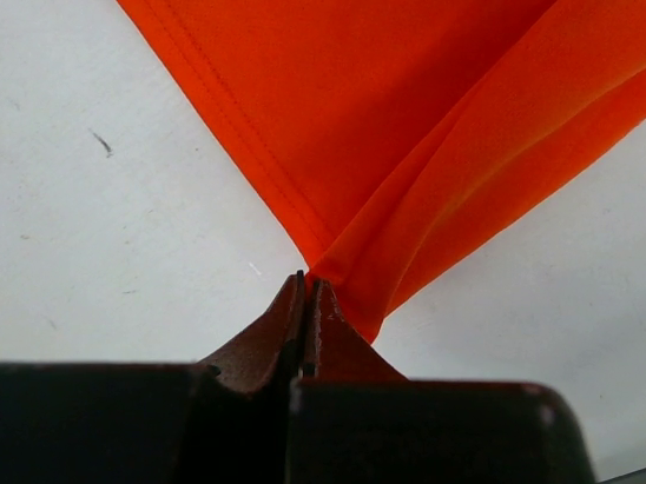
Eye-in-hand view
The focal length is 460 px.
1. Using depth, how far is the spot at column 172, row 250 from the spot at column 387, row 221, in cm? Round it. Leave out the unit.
12
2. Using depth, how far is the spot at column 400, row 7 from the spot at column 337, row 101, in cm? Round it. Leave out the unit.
4
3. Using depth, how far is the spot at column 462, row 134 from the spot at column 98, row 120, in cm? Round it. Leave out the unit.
15
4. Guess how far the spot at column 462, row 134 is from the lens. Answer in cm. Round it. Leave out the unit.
15
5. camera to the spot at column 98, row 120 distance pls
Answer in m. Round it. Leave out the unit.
0.20
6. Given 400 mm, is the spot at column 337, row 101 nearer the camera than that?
yes
